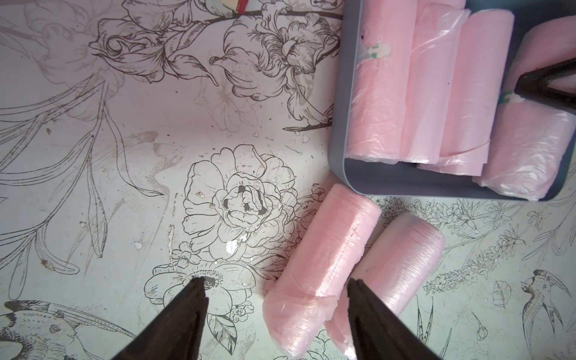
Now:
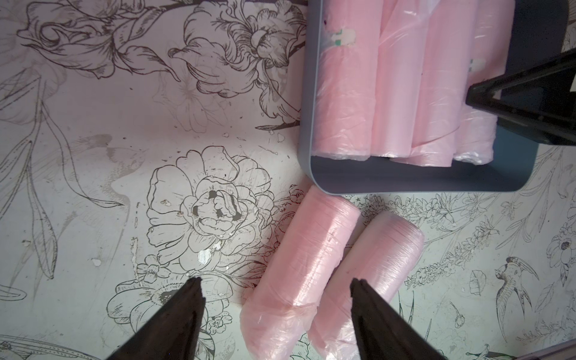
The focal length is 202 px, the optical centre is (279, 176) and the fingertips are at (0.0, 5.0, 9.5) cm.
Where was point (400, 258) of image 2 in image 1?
[420, 258]
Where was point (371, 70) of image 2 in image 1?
[402, 80]
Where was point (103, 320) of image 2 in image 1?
[141, 299]
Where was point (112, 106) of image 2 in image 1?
[160, 107]
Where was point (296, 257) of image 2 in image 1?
[319, 250]
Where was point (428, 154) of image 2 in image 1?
[464, 163]
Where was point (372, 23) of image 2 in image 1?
[406, 38]
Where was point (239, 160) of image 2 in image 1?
[267, 159]
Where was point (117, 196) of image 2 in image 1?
[159, 187]
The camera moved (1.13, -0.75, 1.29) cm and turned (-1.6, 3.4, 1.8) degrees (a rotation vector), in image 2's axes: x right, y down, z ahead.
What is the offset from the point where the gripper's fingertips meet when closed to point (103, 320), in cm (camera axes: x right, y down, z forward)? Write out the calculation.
In image 1: (141, 299)
Lens distortion: small
Corrected for the turn = (141, 299) rotated by (1.6, -3.4, -1.8) degrees = (129, 301)
Shift in x = 129 - 103 = 26 px
Pixels from centre = 129 - 279 = -150 px
Depth = (focal length * move right - pixels from centre * move ahead) / shift = (202 * 1.13 - (-150) * 1.29) / 26 = (228.26 - (-193.5)) / 26 = 421.76 / 26 = 16.2 cm
Right of the camera ~ -14.0 cm
Down from the camera ~ 10.8 cm
From the fingertips = (right, down, depth) - fingertips = (-14.0, 10.8, 16.2) - (0.0, 5.0, 9.5) = (-14.0, 5.8, 6.7) cm
Between the fingers? no
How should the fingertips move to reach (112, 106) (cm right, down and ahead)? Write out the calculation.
In image 1: (160, 107)
Lens distortion: small
Corrected for the turn = (160, 107) rotated by (1.6, -3.4, -1.8) degrees = (140, 102)
Shift in x = 140 - 112 = 28 px
Pixels from centre = 140 - 279 = -139 px
Depth = (focal length * move right - pixels from centre * move ahead) / shift = (202 * 1.13 - (-139) * 1.29) / 28 = (228.26 - (-179.31)) / 28 = 407.57 / 28 = 14.6 cm
Right of the camera ~ -12.0 cm
Down from the camera ~ -4.7 cm
From the fingertips = (right, down, depth) - fingertips = (-12.0, -4.7, 14.6) - (0.0, 5.0, 9.5) = (-12.0, -9.7, 5.1) cm
Between the fingers? no
